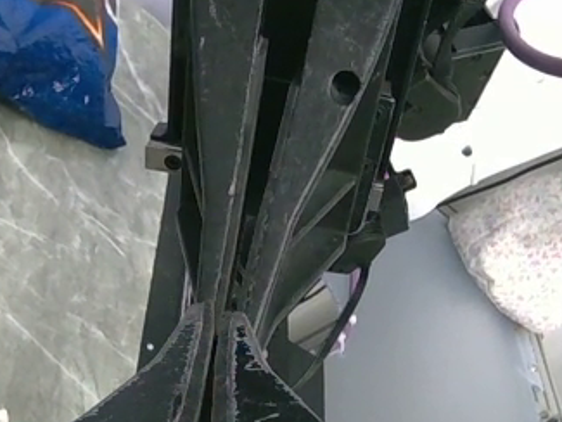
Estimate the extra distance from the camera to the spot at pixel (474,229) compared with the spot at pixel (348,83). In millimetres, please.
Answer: 675
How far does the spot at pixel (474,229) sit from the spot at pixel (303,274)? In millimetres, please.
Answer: 690
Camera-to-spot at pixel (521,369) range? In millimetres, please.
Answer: 830
